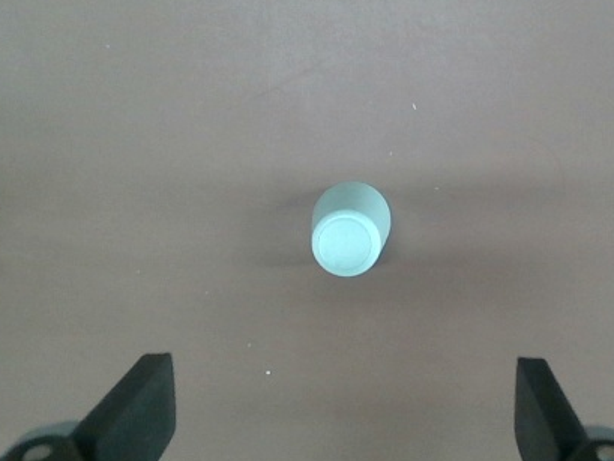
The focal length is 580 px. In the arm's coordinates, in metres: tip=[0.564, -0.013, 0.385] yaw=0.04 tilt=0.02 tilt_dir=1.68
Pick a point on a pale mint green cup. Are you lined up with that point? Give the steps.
Pale mint green cup: at (350, 213)
Going straight down, the gripper lands at: (374, 183)
Gap right in the image ≈ -0.019 m
Gap up in the image ≈ -0.012 m
Image right, in the arm's axes = (cos(yaw), sin(yaw)) = (cos(0.04), sin(0.04)) = (0.999, 0.040)
Image up, in the arm's axes = (-sin(yaw), cos(yaw)) = (-0.040, 0.999)
Move = gap right × image right + gap up × image up = -0.019 × (0.999, 0.040) + (-0.012) × (-0.040, 0.999) = (-0.019, -0.013) m
New position = tip + move = (0.564, -0.013) + (-0.019, -0.013) = (0.545, -0.026) m
Length of the move = √((-0.019)² + (-0.013)²) = 0.023 m
Lined up (within 0.02 m)? 0.023 ≥ 0.02, so no
